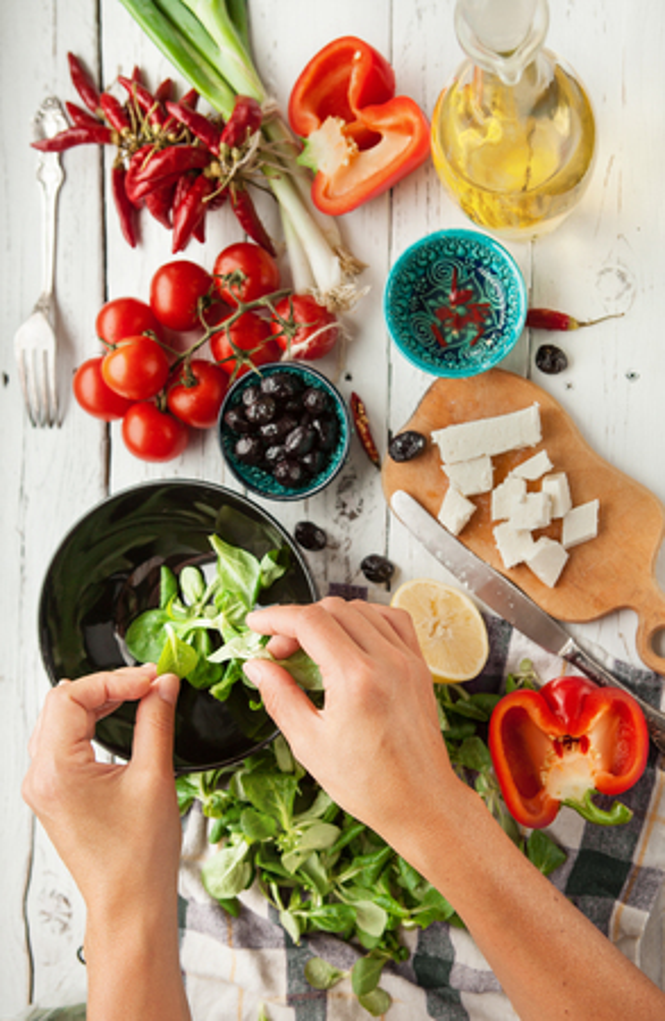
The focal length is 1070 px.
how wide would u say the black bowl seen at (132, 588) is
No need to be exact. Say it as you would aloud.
seventeen centimetres
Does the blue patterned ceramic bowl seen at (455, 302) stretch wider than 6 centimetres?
yes
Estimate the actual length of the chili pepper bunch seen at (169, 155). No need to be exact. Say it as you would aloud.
sixteen centimetres
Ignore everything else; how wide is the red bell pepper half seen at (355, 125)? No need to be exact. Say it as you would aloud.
eight centimetres
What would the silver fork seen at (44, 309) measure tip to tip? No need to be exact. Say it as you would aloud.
twenty-two centimetres
